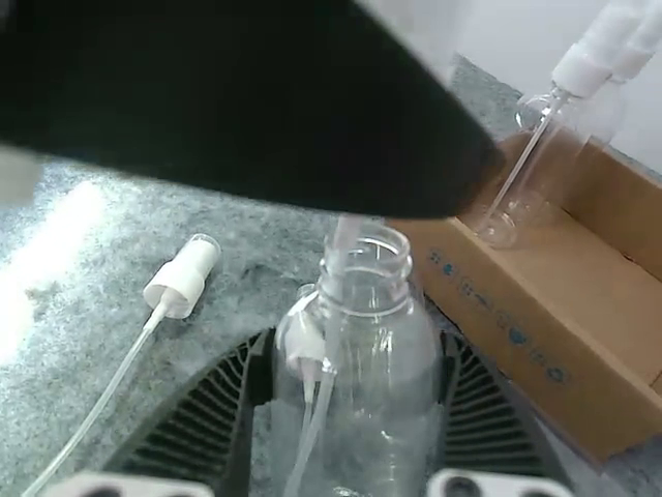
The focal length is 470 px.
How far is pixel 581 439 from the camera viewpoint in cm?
21.5

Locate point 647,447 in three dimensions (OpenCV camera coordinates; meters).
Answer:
(0.146, 0.095, 0.222)

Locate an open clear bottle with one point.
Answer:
(362, 343)

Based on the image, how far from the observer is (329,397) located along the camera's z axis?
121mm

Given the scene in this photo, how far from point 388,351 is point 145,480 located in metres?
0.063

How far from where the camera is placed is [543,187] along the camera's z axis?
0.301 m

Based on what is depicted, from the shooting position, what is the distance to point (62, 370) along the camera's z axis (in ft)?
0.627

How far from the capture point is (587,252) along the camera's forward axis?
0.293m

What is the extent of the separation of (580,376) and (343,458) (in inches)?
5.05

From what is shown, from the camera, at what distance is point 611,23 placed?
0.706 ft

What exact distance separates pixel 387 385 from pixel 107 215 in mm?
188

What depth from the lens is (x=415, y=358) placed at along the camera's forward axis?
120mm

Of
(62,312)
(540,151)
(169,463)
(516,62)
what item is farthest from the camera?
(516,62)

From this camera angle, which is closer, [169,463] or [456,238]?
[169,463]

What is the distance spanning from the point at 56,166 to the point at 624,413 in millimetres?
301

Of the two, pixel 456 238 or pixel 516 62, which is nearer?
pixel 456 238

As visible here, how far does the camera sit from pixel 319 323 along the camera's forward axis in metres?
0.122

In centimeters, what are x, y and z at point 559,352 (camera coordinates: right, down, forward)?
(9.7, 4.6, 20.7)
